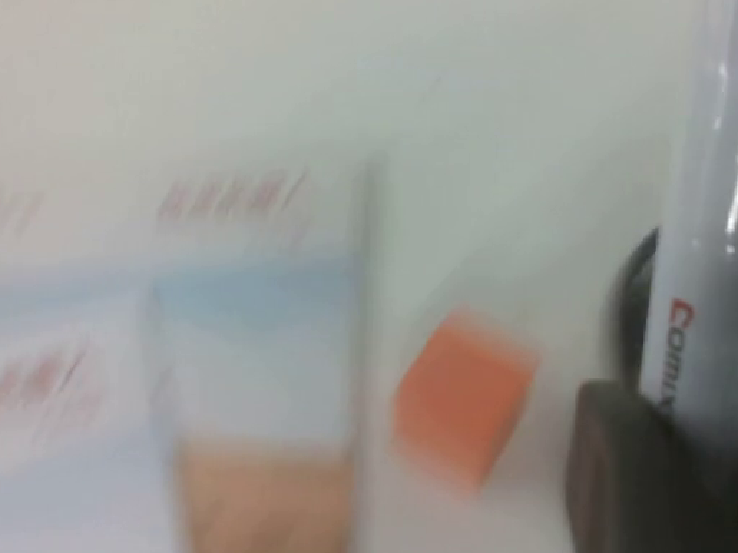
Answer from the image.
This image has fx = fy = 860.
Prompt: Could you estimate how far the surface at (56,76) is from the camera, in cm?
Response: The surface at (56,76) sits about 48.8 cm away.

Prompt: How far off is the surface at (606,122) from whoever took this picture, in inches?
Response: I'd estimate 16.9 in.

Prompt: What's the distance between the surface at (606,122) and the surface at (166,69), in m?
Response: ~0.238 m

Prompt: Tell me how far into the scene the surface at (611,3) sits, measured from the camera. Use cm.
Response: Roughly 48.0 cm.

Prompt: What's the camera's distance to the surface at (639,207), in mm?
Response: Looks like 395 mm.

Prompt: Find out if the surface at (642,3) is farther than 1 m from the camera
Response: No.

